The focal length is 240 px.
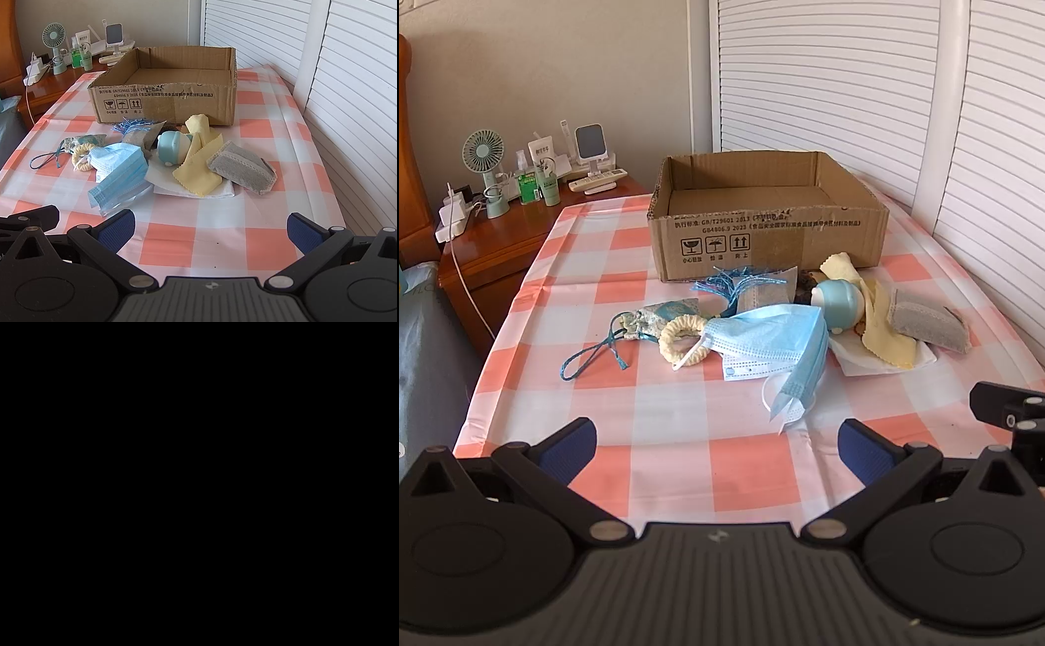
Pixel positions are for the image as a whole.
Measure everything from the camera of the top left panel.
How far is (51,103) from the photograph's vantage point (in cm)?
65.8

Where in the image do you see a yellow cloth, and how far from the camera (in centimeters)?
(200, 169), 30.7 centimeters

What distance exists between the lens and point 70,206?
279mm

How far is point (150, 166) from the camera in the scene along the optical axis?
302 millimetres

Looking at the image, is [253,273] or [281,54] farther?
[281,54]

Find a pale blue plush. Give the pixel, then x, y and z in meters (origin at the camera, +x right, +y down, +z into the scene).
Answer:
(172, 149), at (-0.033, -0.015, 0.303)

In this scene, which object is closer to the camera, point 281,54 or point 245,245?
point 245,245

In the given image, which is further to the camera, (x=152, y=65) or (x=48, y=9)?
(x=48, y=9)

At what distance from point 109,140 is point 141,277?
350mm

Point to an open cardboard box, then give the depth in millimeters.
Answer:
[169,93], 355 millimeters

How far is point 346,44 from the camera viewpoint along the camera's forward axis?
324 millimetres

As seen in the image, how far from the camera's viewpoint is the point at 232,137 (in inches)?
14.69

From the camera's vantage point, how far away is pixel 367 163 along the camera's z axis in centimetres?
35.0

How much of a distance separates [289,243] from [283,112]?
0.279 metres

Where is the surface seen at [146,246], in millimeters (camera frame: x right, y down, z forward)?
(-57, 92, 240)

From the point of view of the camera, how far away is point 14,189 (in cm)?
29.4

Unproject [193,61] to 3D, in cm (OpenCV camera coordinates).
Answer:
(-1.6, -24.7, 54.9)

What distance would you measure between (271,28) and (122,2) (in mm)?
703

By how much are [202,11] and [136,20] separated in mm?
313

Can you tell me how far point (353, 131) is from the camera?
369 millimetres
